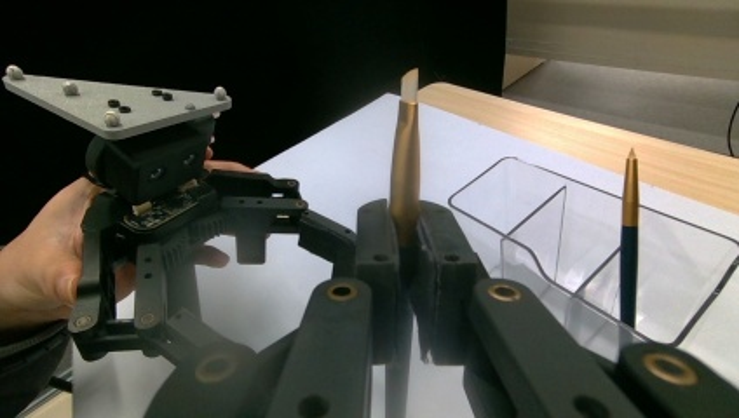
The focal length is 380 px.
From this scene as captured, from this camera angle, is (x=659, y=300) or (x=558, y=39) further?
(x=558, y=39)

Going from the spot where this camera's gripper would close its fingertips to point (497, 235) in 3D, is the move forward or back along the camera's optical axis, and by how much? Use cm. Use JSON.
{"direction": "forward", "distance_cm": 9.5}

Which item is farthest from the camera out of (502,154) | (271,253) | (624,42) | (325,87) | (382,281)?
(624,42)

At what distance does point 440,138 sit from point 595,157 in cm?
17.3

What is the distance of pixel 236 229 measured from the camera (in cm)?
21.7

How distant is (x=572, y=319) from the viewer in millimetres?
192

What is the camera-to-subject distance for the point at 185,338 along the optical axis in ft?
0.480

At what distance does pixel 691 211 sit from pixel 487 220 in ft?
0.596

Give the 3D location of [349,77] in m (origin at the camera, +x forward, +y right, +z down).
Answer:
(0.976, -0.050, -0.337)

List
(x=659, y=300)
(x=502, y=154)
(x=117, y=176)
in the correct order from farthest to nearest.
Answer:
(x=502, y=154)
(x=659, y=300)
(x=117, y=176)

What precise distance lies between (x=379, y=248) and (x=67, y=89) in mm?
174

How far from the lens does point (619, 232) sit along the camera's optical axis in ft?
0.708

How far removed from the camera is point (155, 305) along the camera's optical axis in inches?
6.09

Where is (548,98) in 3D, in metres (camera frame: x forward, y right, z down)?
(1.743, 0.829, -0.508)

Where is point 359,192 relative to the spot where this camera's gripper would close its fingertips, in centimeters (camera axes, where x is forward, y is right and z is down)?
(31.7, -1.9, -2.4)

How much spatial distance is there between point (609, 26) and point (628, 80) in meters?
0.534

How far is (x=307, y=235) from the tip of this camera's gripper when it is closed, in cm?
11.9

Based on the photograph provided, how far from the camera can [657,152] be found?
0.394 m

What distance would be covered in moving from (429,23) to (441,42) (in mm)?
80

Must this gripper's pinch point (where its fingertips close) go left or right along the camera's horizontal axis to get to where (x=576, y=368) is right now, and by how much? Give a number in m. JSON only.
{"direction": "right", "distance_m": 0.019}

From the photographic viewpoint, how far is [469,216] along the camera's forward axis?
0.220m

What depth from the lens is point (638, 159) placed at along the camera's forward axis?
0.394 m

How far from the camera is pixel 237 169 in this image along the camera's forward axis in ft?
0.803

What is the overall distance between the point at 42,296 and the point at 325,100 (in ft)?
2.699

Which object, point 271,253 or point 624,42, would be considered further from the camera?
point 624,42

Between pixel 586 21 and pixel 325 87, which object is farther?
pixel 586 21

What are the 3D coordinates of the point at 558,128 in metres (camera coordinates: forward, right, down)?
(0.467, 0.235, -0.099)
